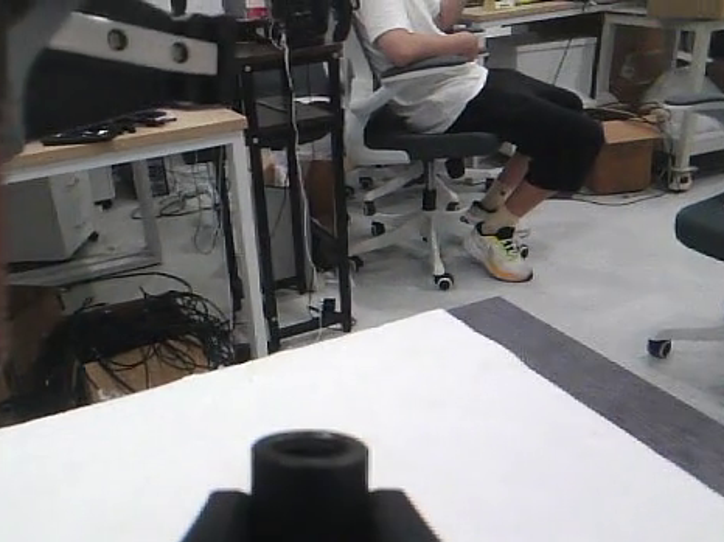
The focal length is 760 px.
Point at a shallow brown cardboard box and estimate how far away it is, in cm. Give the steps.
Location: (622, 170)
Opposite edges: (618, 192), (630, 122)
Size in pixels = √((630 − 618)² + (192 − 122)²) = 71 px
Physical size ≈ 28.2 cm
Depth = focal length × physical size / size in pixels = 760 × 28.2 / 71 = 301.9 cm
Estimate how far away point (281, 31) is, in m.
1.932
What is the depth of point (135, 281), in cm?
281.8
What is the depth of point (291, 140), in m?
2.093
